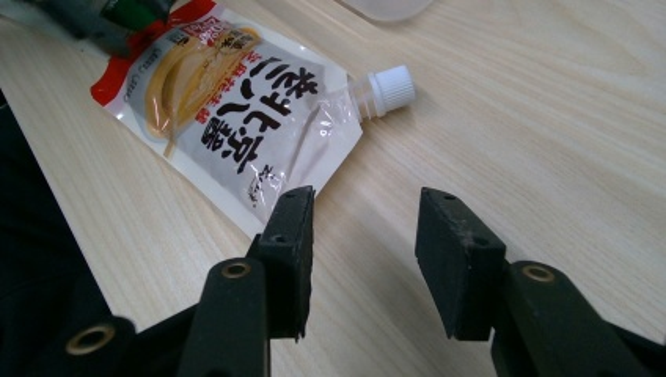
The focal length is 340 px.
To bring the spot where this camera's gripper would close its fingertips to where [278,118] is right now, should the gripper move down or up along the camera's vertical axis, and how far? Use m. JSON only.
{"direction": "up", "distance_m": 0.037}

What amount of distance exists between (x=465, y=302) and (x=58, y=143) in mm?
240

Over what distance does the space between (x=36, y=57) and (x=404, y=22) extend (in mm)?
261

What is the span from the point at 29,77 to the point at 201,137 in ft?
0.578

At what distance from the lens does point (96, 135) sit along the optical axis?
200mm

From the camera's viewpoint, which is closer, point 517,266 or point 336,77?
point 517,266

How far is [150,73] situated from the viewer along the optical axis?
18.8cm

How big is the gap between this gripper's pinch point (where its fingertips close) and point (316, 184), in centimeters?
4.0

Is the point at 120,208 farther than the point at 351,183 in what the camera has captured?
Yes

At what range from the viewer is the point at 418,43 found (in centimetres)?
17.6

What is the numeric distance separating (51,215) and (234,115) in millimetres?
211

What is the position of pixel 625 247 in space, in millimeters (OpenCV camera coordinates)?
(104, 21, 120)

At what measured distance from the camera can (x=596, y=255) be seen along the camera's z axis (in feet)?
0.396

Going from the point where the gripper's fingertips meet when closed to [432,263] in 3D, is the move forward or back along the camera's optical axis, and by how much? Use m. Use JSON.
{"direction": "back", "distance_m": 0.025}

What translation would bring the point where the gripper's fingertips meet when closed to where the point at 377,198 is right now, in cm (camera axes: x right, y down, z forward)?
(1.1, -0.2, 3.5)

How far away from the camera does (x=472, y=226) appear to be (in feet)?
0.248

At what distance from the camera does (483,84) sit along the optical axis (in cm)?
15.9

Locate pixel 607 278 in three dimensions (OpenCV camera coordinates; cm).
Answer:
(9.5, 3.1, 11.7)

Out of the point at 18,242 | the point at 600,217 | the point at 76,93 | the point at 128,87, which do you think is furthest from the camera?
the point at 18,242

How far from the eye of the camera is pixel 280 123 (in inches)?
5.93

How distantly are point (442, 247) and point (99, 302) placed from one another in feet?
0.832

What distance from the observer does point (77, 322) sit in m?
0.229

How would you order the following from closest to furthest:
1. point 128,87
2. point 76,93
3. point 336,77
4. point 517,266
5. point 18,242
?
point 517,266 → point 336,77 → point 128,87 → point 76,93 → point 18,242

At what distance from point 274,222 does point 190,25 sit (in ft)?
0.573

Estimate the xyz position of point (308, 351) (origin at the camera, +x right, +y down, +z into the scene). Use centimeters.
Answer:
(-0.9, 6.1, 12.8)

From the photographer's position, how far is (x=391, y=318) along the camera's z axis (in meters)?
0.127

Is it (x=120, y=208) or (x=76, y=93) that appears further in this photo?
(x=76, y=93)
